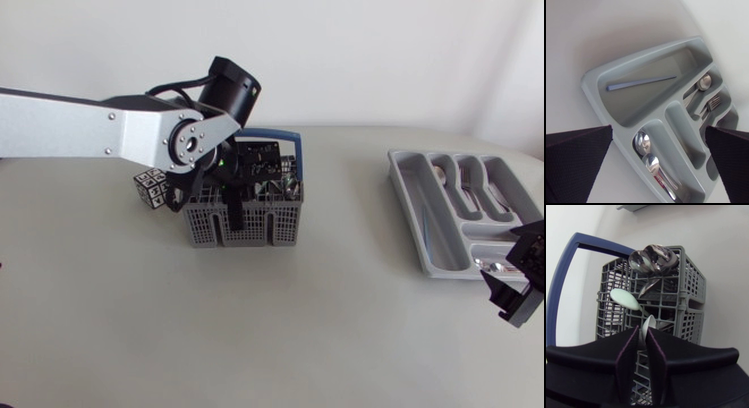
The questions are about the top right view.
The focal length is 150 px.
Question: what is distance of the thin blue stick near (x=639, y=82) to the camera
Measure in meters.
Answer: 0.251 m.

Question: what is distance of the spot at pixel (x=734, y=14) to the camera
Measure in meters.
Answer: 0.475 m.

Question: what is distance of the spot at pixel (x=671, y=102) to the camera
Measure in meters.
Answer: 0.232 m.

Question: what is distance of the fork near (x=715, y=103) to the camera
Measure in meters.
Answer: 0.406 m.

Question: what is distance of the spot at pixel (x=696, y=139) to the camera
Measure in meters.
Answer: 0.249 m.

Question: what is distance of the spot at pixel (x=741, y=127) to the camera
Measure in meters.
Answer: 0.713 m.

